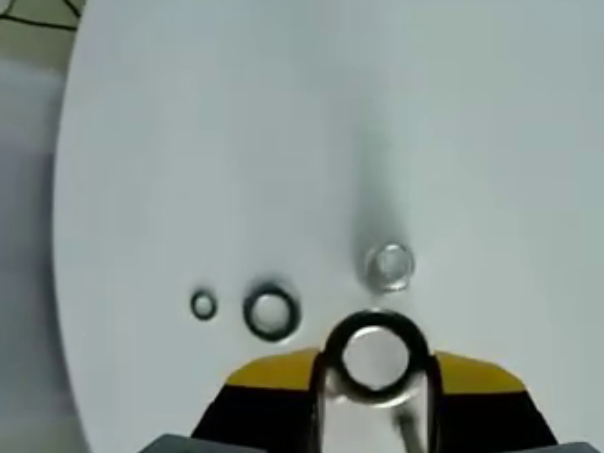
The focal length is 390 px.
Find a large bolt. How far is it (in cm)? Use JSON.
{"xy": [390, 266], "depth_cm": 15.9}
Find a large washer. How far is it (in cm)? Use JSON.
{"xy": [375, 357], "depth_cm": 20.9}
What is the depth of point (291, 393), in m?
0.08
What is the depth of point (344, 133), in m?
0.24
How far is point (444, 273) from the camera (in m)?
0.22
